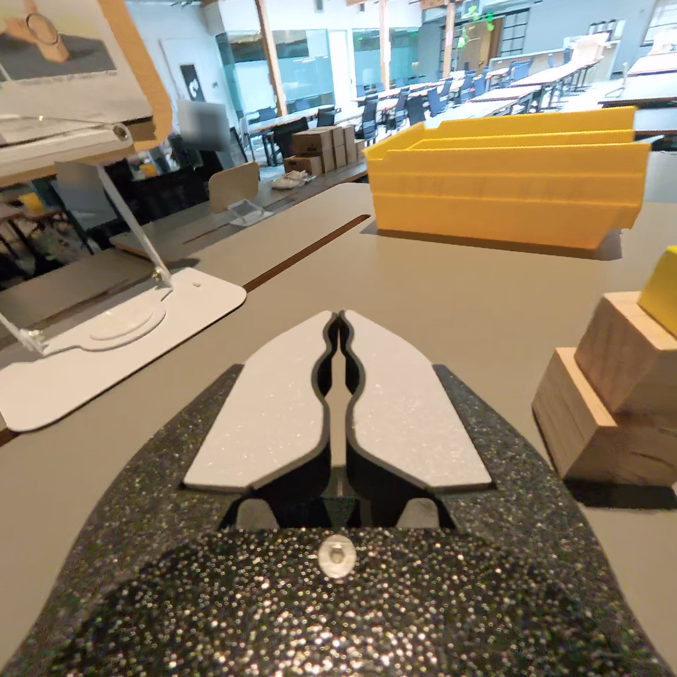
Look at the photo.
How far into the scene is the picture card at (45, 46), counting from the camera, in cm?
27.1 cm

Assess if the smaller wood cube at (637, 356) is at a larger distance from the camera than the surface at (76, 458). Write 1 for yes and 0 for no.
0

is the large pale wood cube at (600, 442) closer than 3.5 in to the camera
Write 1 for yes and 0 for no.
0

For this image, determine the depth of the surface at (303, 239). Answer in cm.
47.3 cm

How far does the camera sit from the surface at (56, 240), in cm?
304.1 cm

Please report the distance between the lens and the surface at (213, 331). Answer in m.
0.315 m

